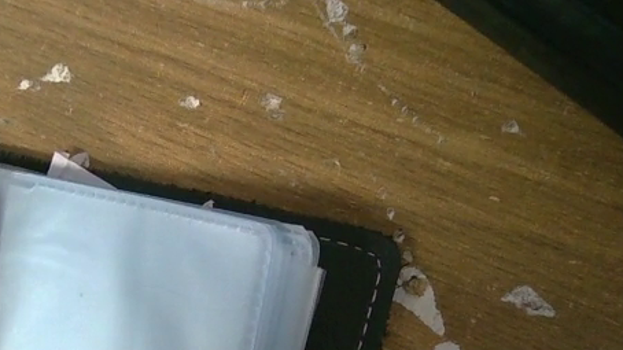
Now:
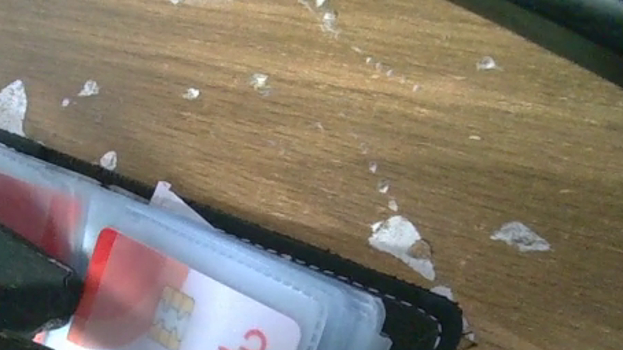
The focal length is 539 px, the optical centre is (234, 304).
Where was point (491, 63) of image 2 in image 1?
[516, 128]
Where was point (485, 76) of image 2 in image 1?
[508, 139]
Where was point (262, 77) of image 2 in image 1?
[276, 99]
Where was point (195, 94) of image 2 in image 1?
[195, 104]
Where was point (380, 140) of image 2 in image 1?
[400, 187]
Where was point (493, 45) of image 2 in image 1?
[518, 111]
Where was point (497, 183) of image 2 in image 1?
[512, 246]
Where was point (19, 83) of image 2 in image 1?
out of view
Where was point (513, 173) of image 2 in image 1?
[528, 239]
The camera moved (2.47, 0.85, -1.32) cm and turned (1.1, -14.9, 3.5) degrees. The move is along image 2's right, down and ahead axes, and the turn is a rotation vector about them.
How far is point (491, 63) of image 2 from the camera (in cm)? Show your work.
In image 1: (516, 128)
Lens distortion: small
With the camera's turn undone = (516, 128) rotated by (-1.1, 14.9, -3.5) degrees = (710, 81)
Parallax in x = 710 - 491 = 219 px
Pixels from centre = 710 - 234 = 476 px
Depth = (focal length × move right - pixels from centre × move ahead) / parallax = (539 × 2.47 - 476 × (-1.32)) / 219 = (1331.33 - (-628.32)) / 219 = 1959.65 / 219 = 8.9 cm
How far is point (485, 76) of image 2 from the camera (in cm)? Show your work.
In image 1: (508, 139)
Lens distortion: small
With the camera's turn undone = (508, 139) rotated by (-1.1, 14.9, -3.5) degrees = (700, 96)
Parallax in x = 700 - 485 = 215 px
Pixels from centre = 700 - 234 = 466 px
Depth = (focal length × move right - pixels from centre × move ahead) / parallax = (539 × 2.47 - 466 × (-1.32)) / 215 = (1331.33 - (-615.12)) / 215 = 1946.45 / 215 = 9.1 cm
